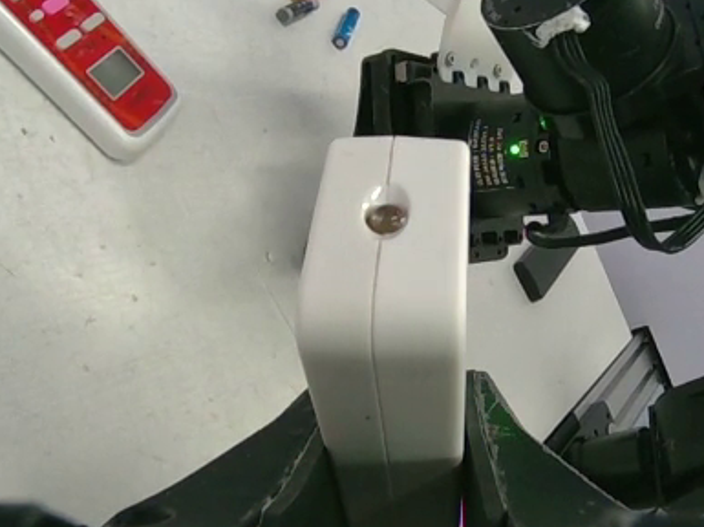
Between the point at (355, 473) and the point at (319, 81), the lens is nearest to the point at (355, 473).
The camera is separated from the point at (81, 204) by 31.6 cm.
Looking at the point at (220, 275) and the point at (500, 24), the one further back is the point at (220, 275).
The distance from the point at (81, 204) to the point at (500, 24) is 18.7 cm.
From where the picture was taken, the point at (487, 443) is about 9.8 cm away.
